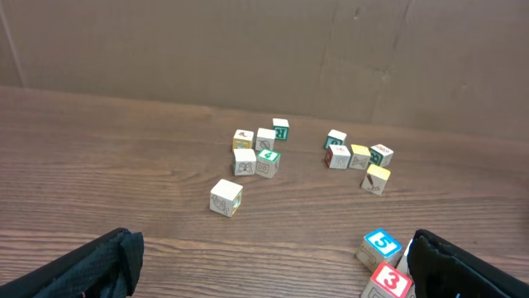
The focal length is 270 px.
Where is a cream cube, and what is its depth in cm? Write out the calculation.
Location: (377, 176)
Edge pixels: (371, 191), (380, 167)
Size in pixels = sqrt((380 - 371)**2 + (191 - 167)**2) = 26 px
True size ~ 3.9 cm
Depth = focal length * true size / size in pixels = 270 * 3.9 / 26 = 40.5 cm
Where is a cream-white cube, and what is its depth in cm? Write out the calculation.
Location: (226, 191)
Edge pixels: (220, 213), (230, 182)
Size in pixels = sqrt((230 - 220)**2 + (213 - 182)**2) = 33 px
True size ~ 3.9 cm
Depth = focal length * true size / size in pixels = 270 * 3.9 / 33 = 31.9 cm
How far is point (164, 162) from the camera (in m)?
0.407
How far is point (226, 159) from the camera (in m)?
0.438
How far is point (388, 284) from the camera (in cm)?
24.2
